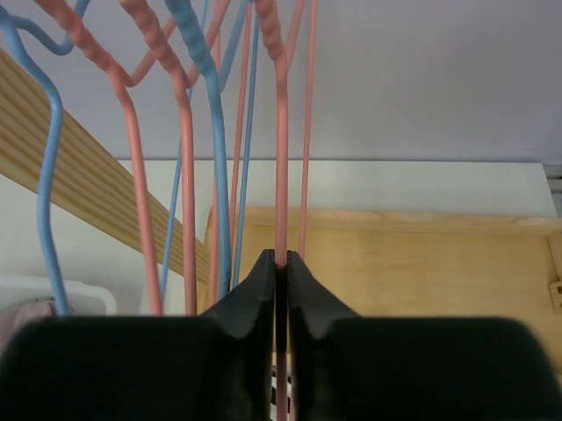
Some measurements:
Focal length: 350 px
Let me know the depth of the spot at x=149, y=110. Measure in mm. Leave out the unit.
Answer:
549
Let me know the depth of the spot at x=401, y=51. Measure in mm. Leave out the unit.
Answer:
423
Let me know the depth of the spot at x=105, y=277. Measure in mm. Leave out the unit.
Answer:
585
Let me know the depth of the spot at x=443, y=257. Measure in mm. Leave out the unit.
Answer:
555
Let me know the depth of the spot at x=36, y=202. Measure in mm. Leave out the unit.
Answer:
658
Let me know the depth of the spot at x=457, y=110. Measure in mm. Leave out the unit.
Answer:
516
